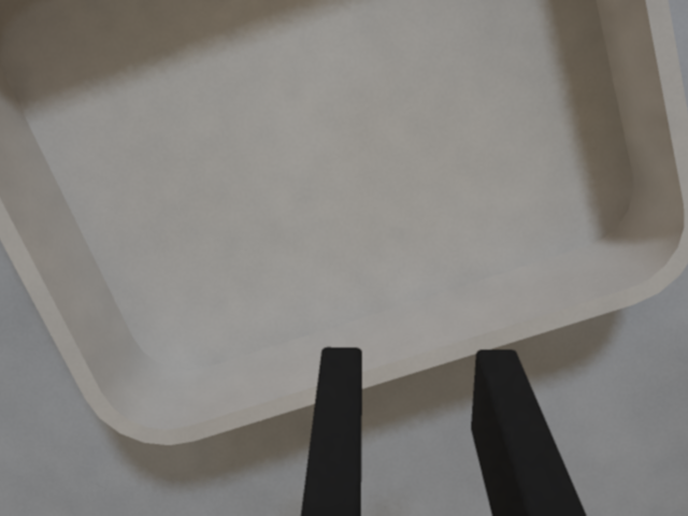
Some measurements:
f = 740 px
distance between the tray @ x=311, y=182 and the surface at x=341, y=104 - 0.023 m.
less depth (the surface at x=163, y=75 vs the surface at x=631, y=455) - The surface at x=163, y=75.
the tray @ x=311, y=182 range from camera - 0.212 m.
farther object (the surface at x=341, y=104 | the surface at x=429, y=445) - The surface at x=429, y=445.
